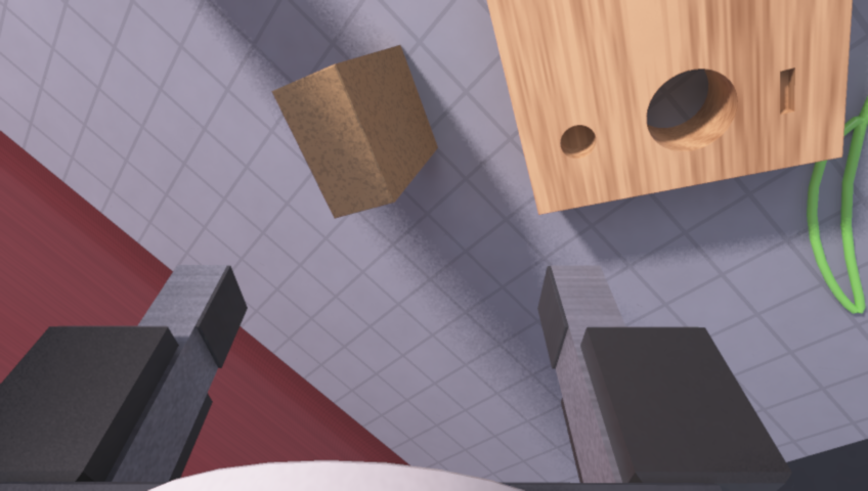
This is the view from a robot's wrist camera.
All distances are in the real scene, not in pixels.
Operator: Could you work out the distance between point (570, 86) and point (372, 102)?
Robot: 11.7 cm.
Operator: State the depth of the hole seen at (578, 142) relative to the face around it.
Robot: 2.4 cm.
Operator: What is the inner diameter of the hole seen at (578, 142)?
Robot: 2.1 cm.
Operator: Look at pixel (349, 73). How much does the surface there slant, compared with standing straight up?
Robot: 0 degrees.
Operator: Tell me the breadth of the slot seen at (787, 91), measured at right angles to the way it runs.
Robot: 0.7 cm.
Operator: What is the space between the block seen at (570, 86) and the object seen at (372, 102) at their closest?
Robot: 7.1 cm.
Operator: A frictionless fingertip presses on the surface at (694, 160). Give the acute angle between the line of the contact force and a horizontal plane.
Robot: 90 degrees.
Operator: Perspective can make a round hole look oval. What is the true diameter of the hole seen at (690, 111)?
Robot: 4.6 cm.
